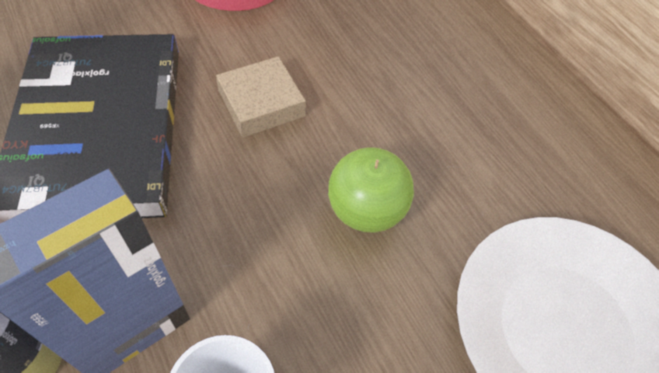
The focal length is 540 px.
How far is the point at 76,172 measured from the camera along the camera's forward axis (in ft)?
1.60

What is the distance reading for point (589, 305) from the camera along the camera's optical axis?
1.550 feet

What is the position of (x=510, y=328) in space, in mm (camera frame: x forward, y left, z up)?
(457, -154, -121)

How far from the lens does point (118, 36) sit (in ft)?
1.92

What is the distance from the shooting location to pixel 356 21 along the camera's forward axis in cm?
66.2

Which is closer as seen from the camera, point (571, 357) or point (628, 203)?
point (571, 357)

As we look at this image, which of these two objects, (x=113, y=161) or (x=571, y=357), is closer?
(x=571, y=357)

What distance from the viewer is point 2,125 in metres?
0.55

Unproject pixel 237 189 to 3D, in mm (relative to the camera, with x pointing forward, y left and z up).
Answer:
(521, 89, -3)

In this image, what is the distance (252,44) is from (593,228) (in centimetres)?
41.4

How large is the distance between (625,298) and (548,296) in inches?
2.69

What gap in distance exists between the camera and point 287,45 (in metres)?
0.63

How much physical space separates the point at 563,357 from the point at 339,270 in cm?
20.0

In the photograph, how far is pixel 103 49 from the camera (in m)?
0.57

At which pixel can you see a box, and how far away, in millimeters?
[261, 96], 553 millimeters

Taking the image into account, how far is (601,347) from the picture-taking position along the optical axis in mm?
452

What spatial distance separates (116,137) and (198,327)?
0.20 m

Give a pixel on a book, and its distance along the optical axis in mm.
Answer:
(92, 120), 522 mm

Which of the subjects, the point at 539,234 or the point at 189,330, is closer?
the point at 189,330
